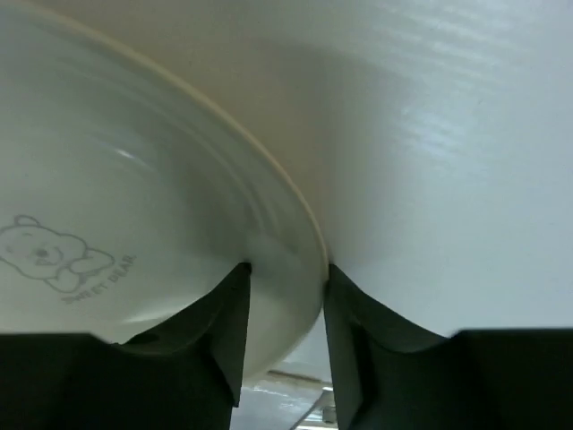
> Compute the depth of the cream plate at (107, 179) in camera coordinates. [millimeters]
It's 117 mm away.
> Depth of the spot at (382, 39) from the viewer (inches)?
3.3 in or so.
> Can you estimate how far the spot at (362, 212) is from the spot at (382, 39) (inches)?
approx 2.2 in
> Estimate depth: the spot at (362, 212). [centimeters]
It's roughly 12.0 cm from the lens.
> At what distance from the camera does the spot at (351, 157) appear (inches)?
I'd say 4.1 in.
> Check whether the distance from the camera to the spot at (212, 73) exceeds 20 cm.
nope
